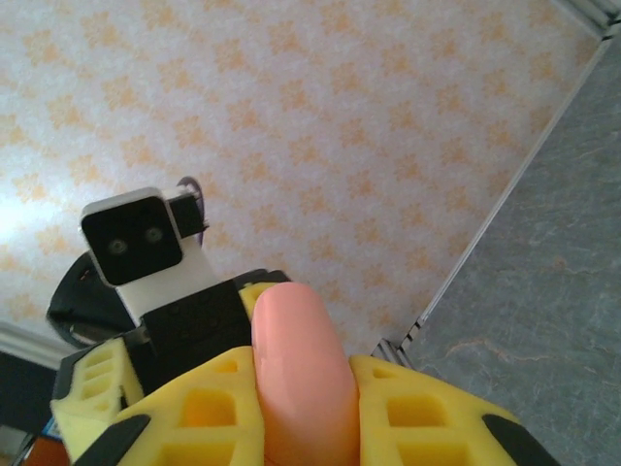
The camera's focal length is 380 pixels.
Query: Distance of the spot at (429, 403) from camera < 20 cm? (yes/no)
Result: yes
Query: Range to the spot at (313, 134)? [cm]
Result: 67.5 cm
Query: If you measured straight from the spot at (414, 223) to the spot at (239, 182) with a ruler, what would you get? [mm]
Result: 348 mm
